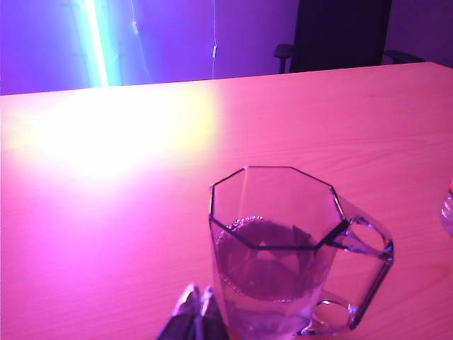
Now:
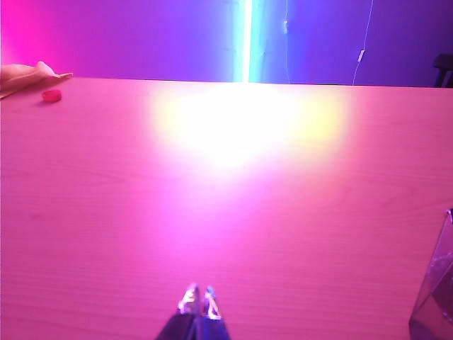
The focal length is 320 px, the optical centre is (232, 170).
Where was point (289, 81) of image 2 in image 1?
[151, 81]
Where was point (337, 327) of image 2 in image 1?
[160, 312]
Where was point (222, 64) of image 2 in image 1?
[74, 70]
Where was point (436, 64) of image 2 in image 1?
[275, 53]
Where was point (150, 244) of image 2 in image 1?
out of view
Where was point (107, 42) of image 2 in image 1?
out of view
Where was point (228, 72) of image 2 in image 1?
[82, 78]
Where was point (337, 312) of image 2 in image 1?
[161, 298]
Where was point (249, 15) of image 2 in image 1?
[93, 17]
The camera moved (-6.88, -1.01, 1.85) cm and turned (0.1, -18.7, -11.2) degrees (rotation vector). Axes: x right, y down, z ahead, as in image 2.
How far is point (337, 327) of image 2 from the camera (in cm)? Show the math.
In image 1: (160, 312)
Lens distortion: small
Corrected for the turn = (160, 312) rotated by (-0.1, 18.7, 11.2) degrees = (240, 302)
Parallax in x = 240 - 337 = -97 px
Pixels from centre = 240 - 232 = 8 px
Depth = (focal length * move right - pixels from centre * move ahead) / parallax = (320 * (-6.88) - 8 * 1.85) / (-97) = (-2201.6 - 14.8) / (-97) = -2216.4 / (-97) = 22.8 cm
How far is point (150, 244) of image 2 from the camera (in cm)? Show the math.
In image 1: out of view, so can't triangulate
Depth by eye ≈ 29.5 cm
